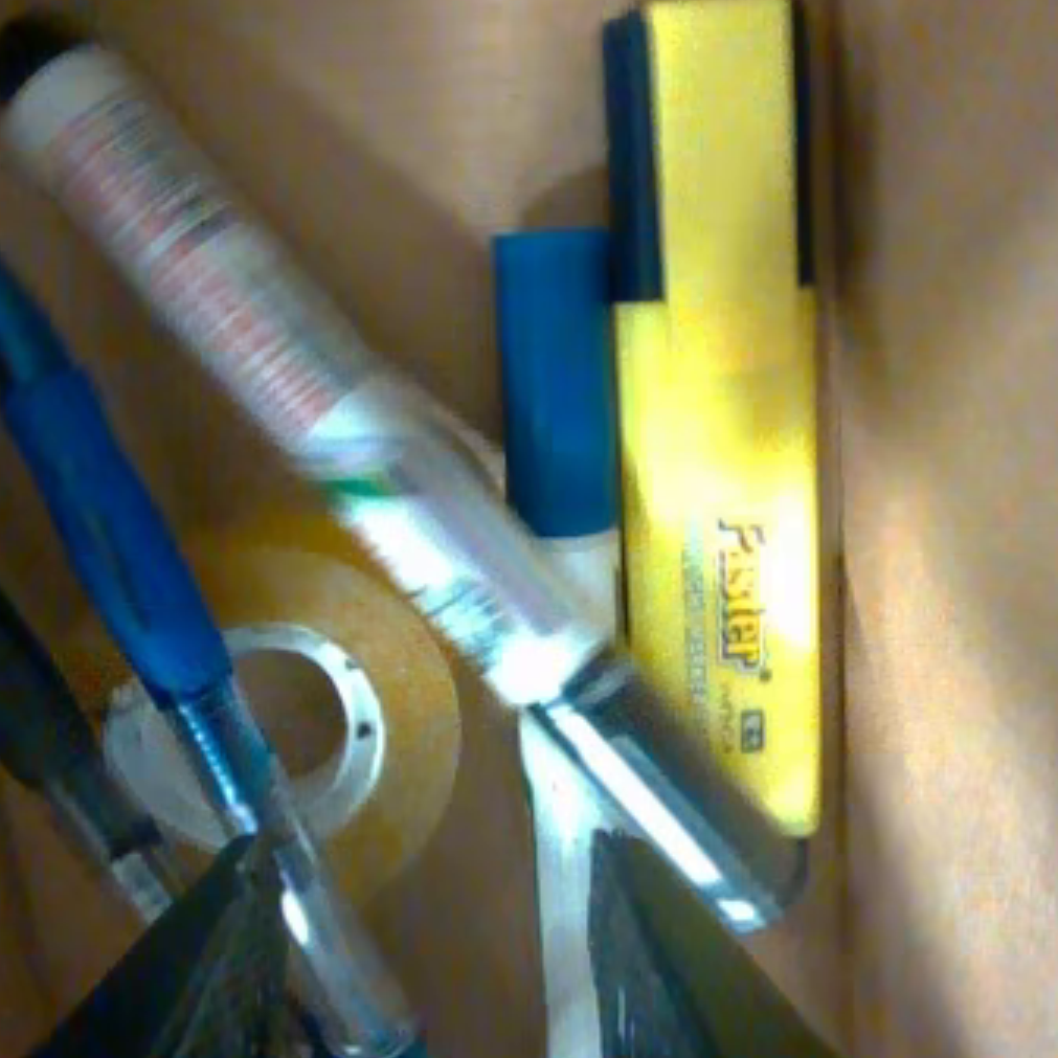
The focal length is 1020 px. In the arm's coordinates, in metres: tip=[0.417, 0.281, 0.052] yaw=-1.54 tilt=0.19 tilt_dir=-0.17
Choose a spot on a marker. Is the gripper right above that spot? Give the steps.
Marker: pixel (92, 136)
Where the gripper would land: (431, 686)
Offset right in the image ≈ -0.041 m
Offset up in the image ≈ 0.070 m
Image right, in the arm's axes = (cos(yaw), sin(yaw)) = (cos(-1.54), sin(-1.54)) = (0.031, -1.000)
Image up, in the arm's axes = (-sin(yaw), cos(yaw)) = (1.000, 0.031)
Move = offset right · image right + offset up · image up = -0.041 · (0.031, -1.000) + 0.070 · (1.000, 0.031) = (0.069, 0.043) m
Target = tip + move = (0.417, 0.281) + (0.069, 0.043) = (0.486, 0.324) m
Distance to move = √(0.069² + 0.043²) = 0.081 m
Lined up (within 0.02 m)? 0.081 ≥ 0.02, so no
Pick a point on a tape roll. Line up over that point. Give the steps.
Tape roll: pixel (302, 598)
Where the gripper would land: (431, 686)
Offset right in the image ≈ -0.018 m
Offset up in the image ≈ 0.013 m
Image right, in the arm's axes = (cos(yaw), sin(yaw)) = (cos(-1.54), sin(-1.54)) = (0.031, -1.000)
Image up, in the arm's axes = (-sin(yaw), cos(yaw)) = (1.000, 0.031)
Move = offset right · image right + offset up · image up = -0.018 · (0.031, -1.000) + 0.013 · (1.000, 0.031) = (0.012, 0.018) m
Target = tip + move = (0.417, 0.281) + (0.012, 0.018) = (0.429, 0.299) m
Distance to move = √(0.012² + 0.018²) = 0.022 m
Lined up to begin with (within 0.02 m)? 0.022 ≥ 0.02, so no
